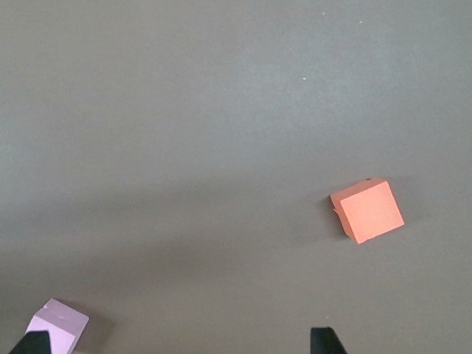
Discarding the one that sits lower in the picture, which of the pink block seen at (63,321) or the orange block seen at (366,209) is kept?
Answer:
the orange block
To place a cup beside the orange block seen at (366,209) on the side away from the pink block seen at (63,321), should it go right or left of the orange block seen at (366,209) in the image?
Answer:
right
If something is placed just left of the orange block seen at (366,209) in the picture, is it on the side of the orange block seen at (366,209) that faces the pink block seen at (63,321)?
Answer:
yes
